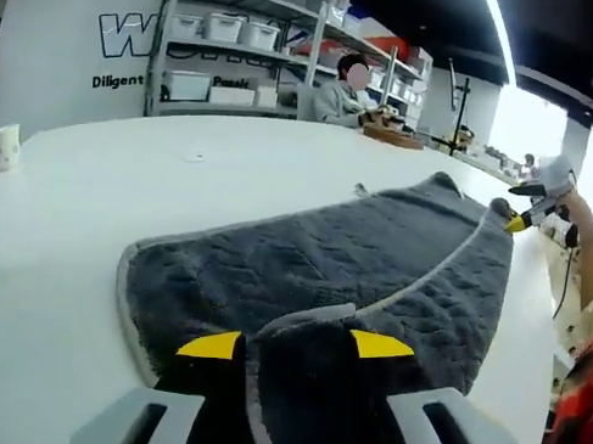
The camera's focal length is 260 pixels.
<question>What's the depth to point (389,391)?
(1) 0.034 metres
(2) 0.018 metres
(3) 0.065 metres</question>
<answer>(3)</answer>
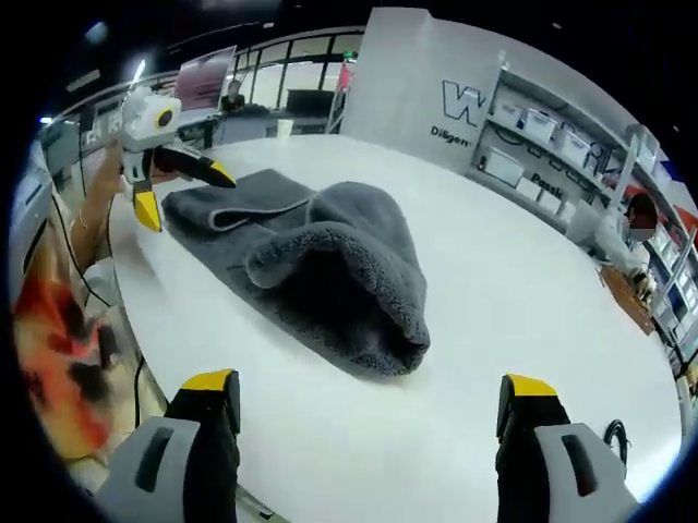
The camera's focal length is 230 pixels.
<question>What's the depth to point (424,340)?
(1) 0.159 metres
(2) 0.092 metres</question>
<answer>(1)</answer>
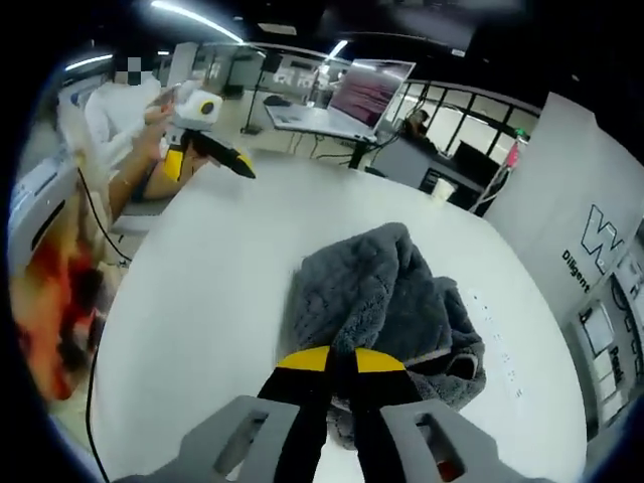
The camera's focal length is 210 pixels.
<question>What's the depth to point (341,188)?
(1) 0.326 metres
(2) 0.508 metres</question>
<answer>(2)</answer>
